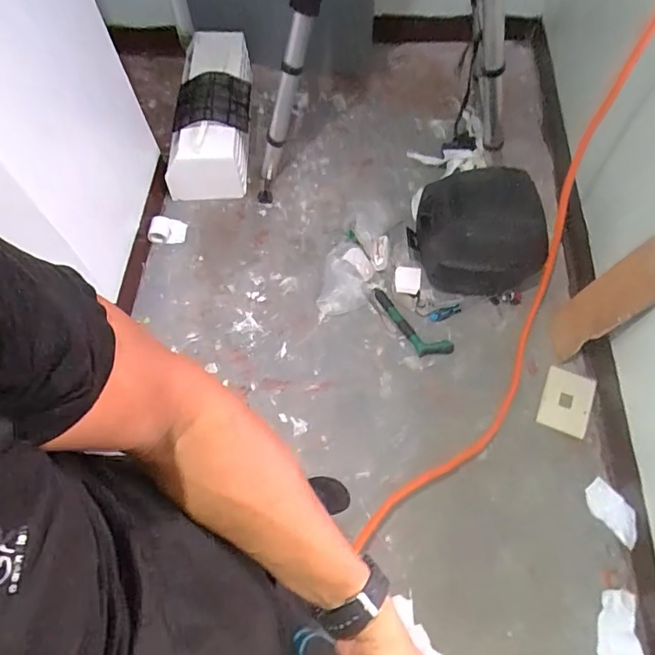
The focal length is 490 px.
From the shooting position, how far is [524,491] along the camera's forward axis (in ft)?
4.563

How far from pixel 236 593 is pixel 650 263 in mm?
1327

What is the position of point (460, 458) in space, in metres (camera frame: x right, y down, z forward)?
(0.377, 0.370, 1.376)

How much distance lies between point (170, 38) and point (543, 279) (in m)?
1.613

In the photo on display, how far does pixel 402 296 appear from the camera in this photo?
1.642 metres

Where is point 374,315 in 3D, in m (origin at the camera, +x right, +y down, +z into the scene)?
(0.160, -0.041, 1.653)

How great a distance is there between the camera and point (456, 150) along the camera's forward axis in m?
1.927

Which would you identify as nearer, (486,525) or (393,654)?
(393,654)

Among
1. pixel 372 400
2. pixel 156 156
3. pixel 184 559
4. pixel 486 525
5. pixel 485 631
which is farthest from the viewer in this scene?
pixel 156 156

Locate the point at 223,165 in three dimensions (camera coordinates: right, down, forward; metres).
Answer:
(-0.359, -0.556, 1.676)

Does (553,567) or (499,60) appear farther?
(499,60)

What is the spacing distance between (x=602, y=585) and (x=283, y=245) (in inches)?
53.75

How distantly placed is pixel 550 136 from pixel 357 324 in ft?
4.337

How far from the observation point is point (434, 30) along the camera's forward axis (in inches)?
90.06

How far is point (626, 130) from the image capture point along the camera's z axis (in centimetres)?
145.4

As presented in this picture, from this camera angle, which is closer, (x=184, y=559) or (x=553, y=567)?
(x=184, y=559)

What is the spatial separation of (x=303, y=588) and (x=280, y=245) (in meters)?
1.418

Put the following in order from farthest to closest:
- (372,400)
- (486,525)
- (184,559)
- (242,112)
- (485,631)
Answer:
(242,112) → (372,400) → (486,525) → (485,631) → (184,559)

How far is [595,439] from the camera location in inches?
57.72

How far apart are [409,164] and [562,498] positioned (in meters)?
1.387

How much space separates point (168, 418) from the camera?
32.5cm

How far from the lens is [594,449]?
1444 millimetres

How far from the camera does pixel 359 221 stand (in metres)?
1.830
